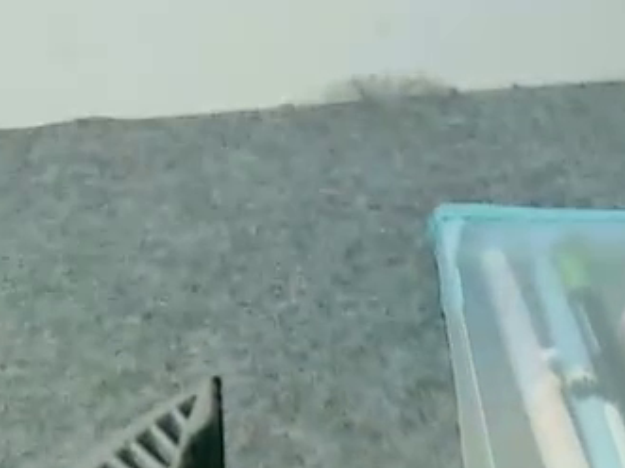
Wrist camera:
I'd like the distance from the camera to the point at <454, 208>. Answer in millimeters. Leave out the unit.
333
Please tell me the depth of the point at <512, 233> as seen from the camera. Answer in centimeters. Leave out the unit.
31.8
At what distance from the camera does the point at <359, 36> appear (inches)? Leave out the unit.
15.8
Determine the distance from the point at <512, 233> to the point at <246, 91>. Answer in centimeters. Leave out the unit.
15.9
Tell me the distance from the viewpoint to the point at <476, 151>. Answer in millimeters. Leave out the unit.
362
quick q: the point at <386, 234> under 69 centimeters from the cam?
yes
